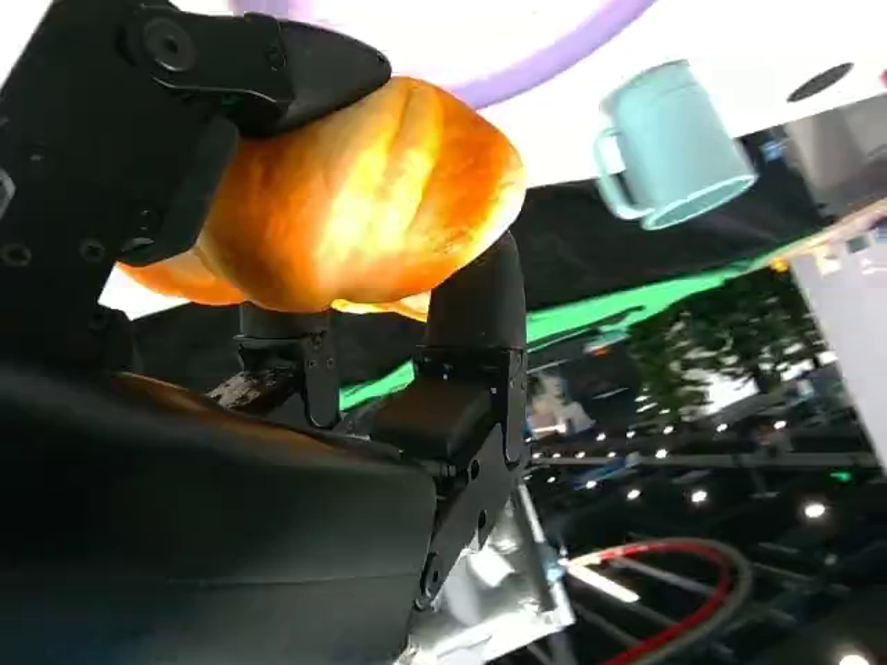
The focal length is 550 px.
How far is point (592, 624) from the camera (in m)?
4.067
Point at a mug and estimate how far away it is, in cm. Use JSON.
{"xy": [685, 165], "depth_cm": 35.8}
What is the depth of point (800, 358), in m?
3.895
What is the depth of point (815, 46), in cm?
43.0
